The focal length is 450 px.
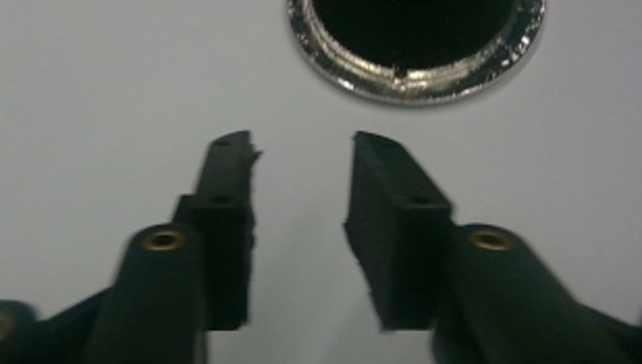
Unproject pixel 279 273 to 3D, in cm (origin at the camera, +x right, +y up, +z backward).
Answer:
(-1.5, -3.2, -15.7)

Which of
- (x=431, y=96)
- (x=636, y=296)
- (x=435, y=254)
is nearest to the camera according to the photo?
(x=435, y=254)

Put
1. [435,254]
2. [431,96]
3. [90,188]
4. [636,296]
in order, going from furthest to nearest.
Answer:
1. [431,96]
2. [90,188]
3. [636,296]
4. [435,254]

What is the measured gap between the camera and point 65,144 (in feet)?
0.618

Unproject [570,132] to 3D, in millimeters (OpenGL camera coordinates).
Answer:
(100, 20, -194)

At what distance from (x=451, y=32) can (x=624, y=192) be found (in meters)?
0.099

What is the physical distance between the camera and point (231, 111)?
200 millimetres

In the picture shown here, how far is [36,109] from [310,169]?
13.4 cm

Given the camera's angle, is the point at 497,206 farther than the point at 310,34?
No

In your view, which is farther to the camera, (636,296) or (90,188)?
(90,188)

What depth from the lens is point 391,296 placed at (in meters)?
0.083

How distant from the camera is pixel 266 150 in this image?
0.188m

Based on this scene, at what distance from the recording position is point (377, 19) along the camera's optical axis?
0.733ft

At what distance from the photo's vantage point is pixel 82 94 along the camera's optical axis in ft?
0.675

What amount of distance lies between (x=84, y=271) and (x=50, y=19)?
162 millimetres

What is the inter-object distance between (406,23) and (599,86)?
0.288 ft

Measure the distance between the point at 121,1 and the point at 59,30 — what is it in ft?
0.125

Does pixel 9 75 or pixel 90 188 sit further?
pixel 9 75

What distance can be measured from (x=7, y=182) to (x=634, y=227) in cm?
24.3

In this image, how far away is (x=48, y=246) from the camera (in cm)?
16.1

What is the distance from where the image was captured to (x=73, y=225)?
0.166 meters

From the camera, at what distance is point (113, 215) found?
169 millimetres

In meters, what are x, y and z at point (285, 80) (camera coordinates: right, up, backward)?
(-0.017, 0.048, -0.211)
